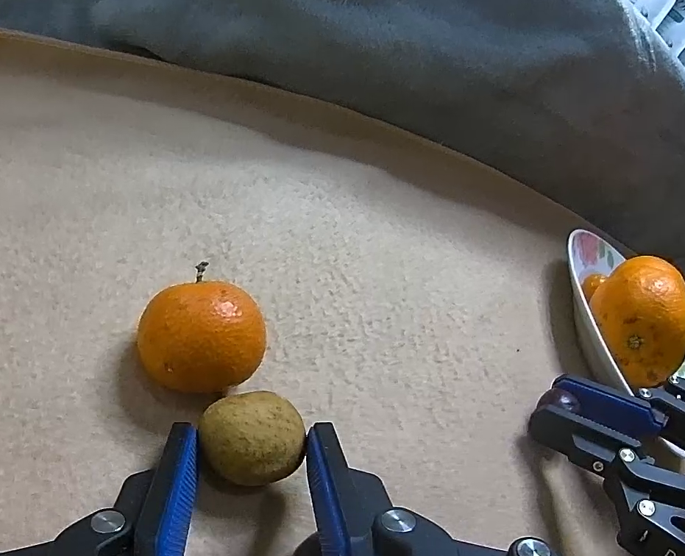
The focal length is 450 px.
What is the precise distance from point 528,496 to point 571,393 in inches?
2.07

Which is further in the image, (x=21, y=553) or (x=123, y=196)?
(x=123, y=196)

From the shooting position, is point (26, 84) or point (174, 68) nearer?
point (26, 84)

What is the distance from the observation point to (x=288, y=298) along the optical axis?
169 mm

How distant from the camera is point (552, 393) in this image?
0.190m

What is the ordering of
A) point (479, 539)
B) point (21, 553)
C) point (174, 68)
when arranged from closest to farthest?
point (21, 553), point (479, 539), point (174, 68)

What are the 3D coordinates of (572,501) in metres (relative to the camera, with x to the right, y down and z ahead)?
(0.115, 0.099, 0.176)

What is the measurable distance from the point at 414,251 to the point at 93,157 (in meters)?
0.158

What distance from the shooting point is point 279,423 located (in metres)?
0.113

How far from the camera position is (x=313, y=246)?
0.194m

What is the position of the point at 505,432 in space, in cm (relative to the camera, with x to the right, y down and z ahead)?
(7.4, 6.5, 18.2)

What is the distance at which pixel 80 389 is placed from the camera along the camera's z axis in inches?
4.34

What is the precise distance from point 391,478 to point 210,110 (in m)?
0.191

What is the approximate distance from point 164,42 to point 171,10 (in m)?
0.018

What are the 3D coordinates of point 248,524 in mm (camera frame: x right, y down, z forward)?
(-24, 69, 111)

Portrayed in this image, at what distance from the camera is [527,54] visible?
231 millimetres

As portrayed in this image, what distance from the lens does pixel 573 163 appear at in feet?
0.998

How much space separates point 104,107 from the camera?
187 millimetres

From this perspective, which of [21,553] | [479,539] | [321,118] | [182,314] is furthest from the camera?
[321,118]

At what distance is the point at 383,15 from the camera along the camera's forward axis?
206mm

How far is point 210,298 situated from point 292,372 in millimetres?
45

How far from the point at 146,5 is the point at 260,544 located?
244 millimetres
